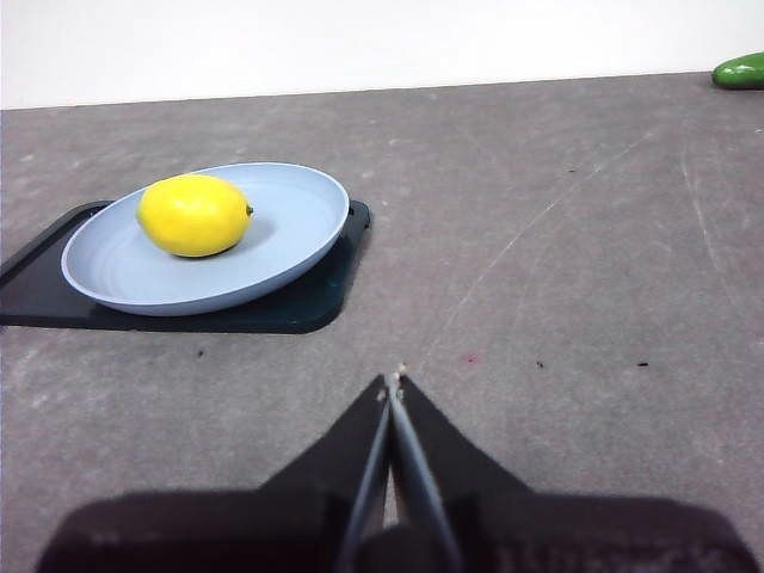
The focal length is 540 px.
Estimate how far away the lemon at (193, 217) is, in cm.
36.9
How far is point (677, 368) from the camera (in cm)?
28.1
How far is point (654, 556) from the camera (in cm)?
5.3
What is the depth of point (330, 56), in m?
0.72
